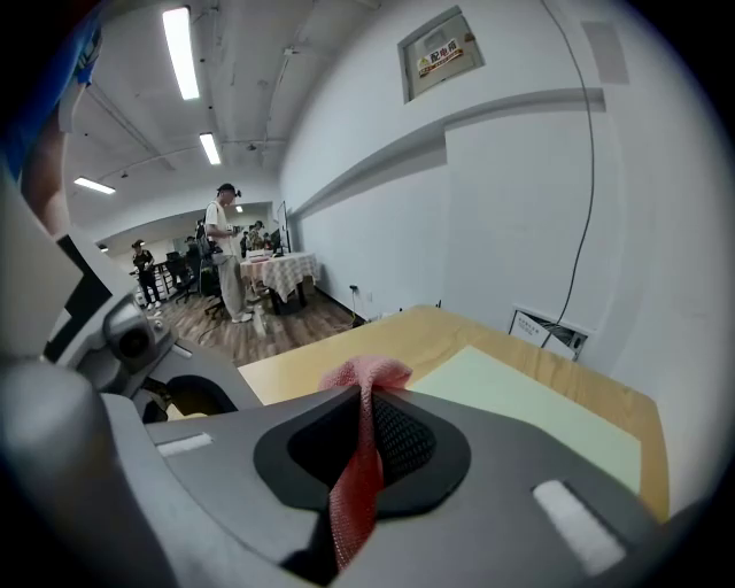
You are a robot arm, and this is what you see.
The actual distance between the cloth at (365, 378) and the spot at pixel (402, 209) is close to 45 inches.
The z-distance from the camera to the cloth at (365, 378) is 4 inches.
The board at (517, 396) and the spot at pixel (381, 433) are 6 inches apart.
